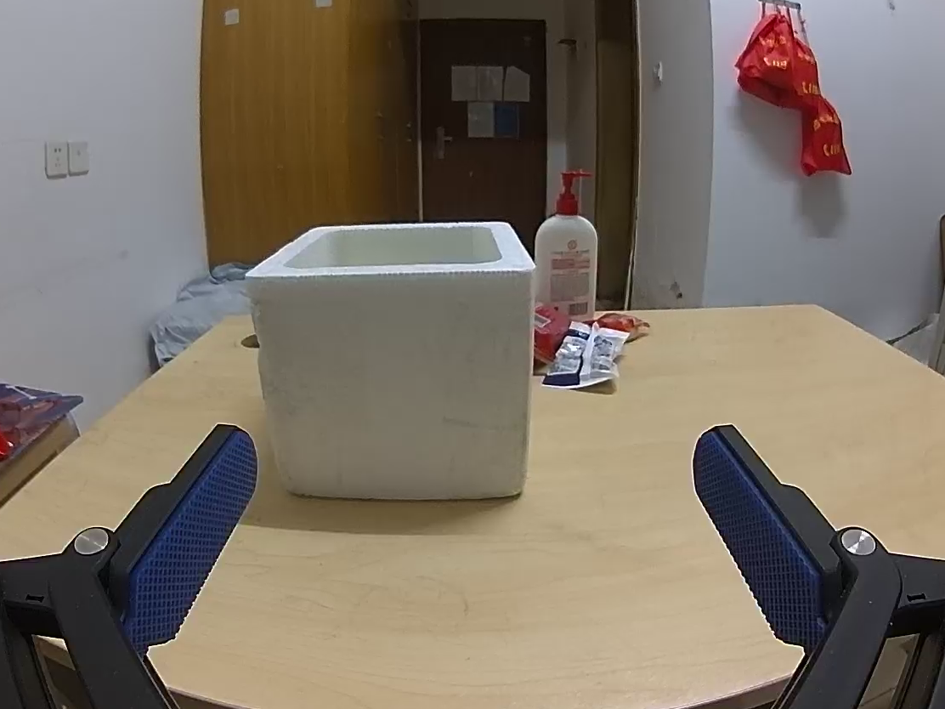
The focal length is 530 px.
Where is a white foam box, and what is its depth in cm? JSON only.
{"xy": [395, 365], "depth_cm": 31.0}
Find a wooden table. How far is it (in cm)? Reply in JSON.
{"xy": [555, 552], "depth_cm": 28.4}
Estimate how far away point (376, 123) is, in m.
2.293
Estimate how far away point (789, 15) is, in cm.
154.6
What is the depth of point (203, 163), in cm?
177.2
